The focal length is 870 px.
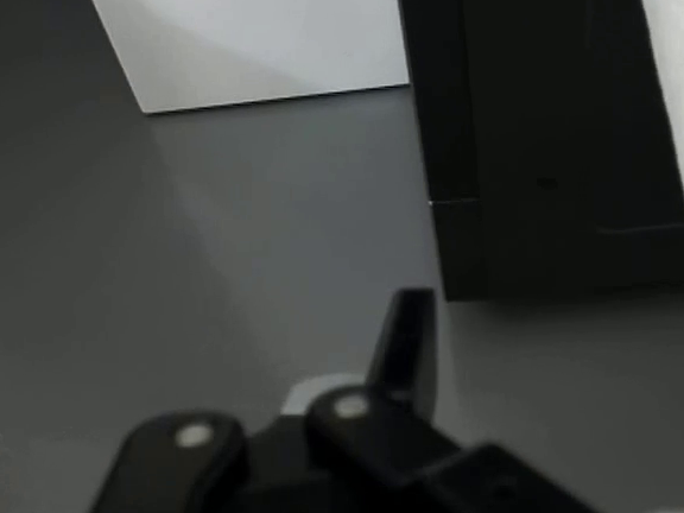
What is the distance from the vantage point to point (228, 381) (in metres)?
0.63

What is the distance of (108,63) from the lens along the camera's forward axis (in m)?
0.92

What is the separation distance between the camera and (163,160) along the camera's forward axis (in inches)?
31.73

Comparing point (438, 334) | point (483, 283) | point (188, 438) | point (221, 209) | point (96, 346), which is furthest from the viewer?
point (221, 209)

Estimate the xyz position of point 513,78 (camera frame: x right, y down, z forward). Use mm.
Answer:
(85, -88, 423)

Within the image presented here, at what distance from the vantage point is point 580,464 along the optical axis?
1.743 ft

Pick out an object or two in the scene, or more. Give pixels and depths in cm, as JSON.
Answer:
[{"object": "microwave", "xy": [533, 99], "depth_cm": 43.4}]

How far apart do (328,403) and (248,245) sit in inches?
23.82

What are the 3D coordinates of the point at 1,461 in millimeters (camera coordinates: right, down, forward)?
(-217, 133, 625)

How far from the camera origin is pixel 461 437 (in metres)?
0.56

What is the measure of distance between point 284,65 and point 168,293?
0.23 meters

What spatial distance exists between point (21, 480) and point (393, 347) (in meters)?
0.54

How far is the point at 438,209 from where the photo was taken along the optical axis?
504mm

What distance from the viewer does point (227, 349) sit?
651mm

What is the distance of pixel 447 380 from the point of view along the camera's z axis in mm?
590

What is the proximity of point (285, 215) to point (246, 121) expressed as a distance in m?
0.13

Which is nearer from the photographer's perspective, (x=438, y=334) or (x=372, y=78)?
(x=438, y=334)

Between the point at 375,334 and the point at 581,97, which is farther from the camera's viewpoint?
the point at 375,334
